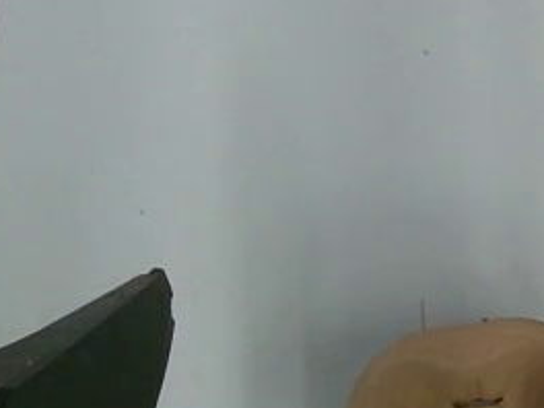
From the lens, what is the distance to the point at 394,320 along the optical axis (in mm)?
388

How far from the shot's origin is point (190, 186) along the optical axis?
0.439 meters

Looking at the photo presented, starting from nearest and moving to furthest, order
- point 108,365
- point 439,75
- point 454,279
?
point 108,365, point 454,279, point 439,75

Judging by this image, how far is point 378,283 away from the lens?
39.5cm

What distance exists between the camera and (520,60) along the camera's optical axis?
0.406 meters

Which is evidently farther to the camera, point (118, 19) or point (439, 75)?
point (118, 19)

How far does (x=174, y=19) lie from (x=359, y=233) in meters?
0.169

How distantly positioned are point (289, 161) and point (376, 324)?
98 mm

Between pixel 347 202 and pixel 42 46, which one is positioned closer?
pixel 347 202

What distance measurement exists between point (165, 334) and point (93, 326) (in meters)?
0.034

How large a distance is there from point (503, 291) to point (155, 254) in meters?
0.180

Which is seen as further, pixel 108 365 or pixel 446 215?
pixel 446 215

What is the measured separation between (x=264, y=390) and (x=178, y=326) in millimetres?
56

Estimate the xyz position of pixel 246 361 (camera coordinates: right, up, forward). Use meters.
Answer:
(-0.012, -0.077, 0.403)

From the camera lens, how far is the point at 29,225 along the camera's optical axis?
1.507 feet

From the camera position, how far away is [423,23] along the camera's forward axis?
1.402ft

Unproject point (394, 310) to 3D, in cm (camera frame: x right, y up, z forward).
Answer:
(6.0, -5.2, 38.9)

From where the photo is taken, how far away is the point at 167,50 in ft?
1.532

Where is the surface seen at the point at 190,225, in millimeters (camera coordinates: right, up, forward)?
(-41, -11, 432)

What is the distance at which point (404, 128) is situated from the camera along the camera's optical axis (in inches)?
16.28

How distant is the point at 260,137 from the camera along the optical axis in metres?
0.436

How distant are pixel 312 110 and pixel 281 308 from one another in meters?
0.106

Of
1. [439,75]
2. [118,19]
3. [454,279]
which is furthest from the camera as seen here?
[118,19]
